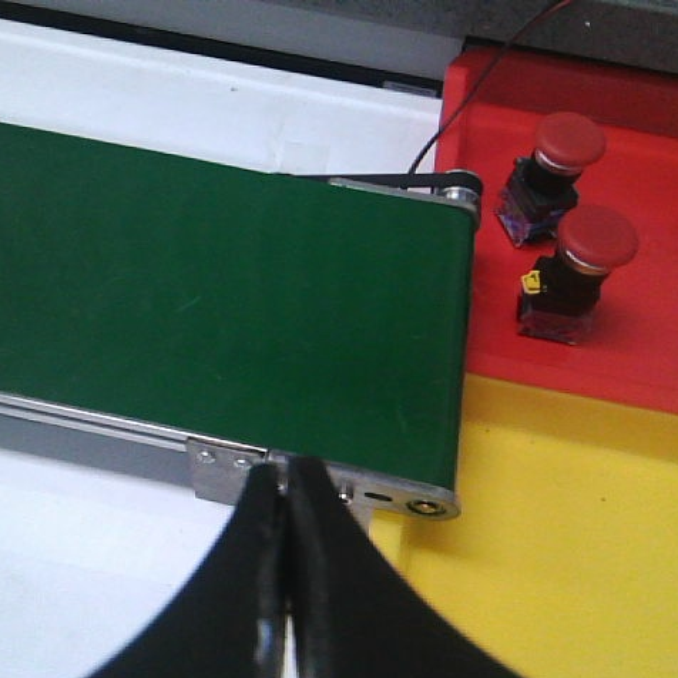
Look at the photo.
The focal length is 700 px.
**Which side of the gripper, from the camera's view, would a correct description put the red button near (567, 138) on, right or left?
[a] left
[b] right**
[b]

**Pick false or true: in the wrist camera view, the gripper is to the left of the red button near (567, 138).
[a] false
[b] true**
[b]

